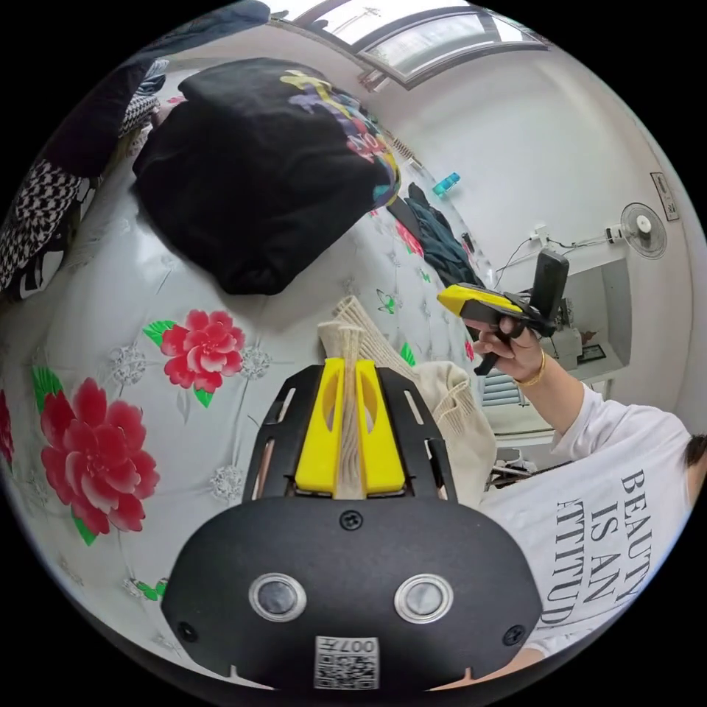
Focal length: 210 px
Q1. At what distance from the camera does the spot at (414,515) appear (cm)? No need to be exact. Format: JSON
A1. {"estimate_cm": 5}

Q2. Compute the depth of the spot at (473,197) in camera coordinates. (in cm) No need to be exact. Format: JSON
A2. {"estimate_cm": 114}

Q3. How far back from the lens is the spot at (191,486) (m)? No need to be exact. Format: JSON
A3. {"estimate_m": 0.13}

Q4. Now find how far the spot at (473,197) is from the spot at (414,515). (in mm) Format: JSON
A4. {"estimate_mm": 1911}

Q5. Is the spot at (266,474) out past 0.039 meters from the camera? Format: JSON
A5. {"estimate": true}

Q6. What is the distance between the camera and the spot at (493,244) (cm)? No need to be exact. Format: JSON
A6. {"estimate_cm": 128}

